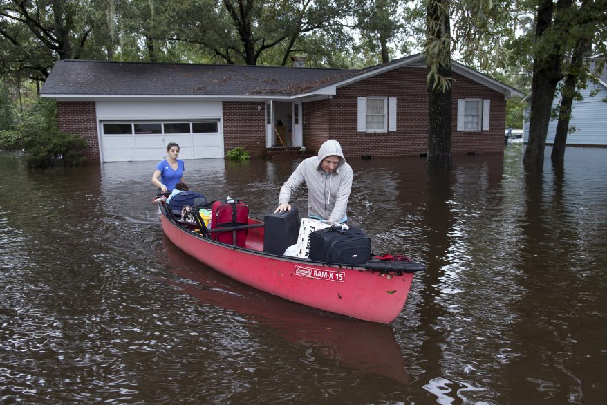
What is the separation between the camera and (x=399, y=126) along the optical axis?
2419cm

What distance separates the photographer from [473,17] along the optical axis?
1033 cm

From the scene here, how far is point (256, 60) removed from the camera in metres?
37.6

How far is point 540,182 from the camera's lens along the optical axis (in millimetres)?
14347

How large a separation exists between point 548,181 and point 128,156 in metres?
16.8

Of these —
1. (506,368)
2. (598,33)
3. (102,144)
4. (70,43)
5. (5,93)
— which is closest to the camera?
(506,368)

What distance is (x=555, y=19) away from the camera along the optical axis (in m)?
15.8

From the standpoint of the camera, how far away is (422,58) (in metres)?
23.0

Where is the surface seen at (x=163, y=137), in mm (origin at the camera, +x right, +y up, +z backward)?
(-6255, 2921, -23149)

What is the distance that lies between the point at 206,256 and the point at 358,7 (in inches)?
1083

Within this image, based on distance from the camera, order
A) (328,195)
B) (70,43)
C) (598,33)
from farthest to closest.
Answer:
1. (70,43)
2. (598,33)
3. (328,195)

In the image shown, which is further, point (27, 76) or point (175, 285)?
point (27, 76)

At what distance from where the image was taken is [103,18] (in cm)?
2482

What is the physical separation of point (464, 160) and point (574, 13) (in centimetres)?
859

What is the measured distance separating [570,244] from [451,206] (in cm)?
331

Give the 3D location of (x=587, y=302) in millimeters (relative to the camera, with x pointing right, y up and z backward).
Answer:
(3018, -1060, -5421)

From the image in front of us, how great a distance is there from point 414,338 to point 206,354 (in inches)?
73.9

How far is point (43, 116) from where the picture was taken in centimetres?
2817

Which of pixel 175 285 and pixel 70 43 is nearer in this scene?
pixel 175 285

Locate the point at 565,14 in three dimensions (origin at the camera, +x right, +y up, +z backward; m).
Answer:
(7.44, 5.36, -14.54)

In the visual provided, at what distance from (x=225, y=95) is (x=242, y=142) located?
237 centimetres

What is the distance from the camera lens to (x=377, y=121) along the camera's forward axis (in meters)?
24.0

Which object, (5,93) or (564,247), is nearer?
(564,247)
